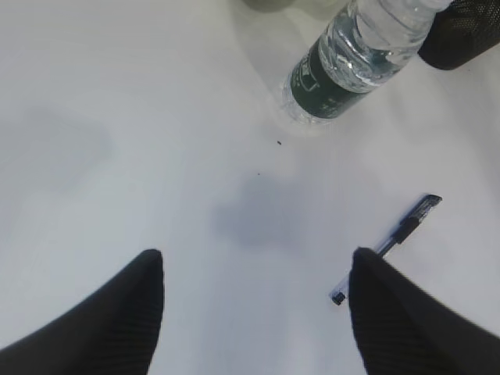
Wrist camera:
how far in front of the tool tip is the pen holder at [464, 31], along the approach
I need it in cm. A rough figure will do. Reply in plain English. The fingertips would draw even with the pen holder at [464, 31] after a forward move of 29 cm.
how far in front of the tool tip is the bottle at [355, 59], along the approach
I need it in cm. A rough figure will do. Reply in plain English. The fingertips would draw even with the bottle at [355, 59] after a forward move of 17 cm.
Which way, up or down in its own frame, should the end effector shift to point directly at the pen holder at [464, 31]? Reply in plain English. To aim directly at the pen holder at [464, 31], the end effector must shift, in its own frame, up.
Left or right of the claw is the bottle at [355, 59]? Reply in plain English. To grasp the bottle at [355, 59], the jaws have to slide right.
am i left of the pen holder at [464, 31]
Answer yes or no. yes
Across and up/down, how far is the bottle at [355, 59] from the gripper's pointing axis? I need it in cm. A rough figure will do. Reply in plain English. To center the bottle at [355, 59] on the tool axis, the gripper moves 7 cm right and 5 cm up.
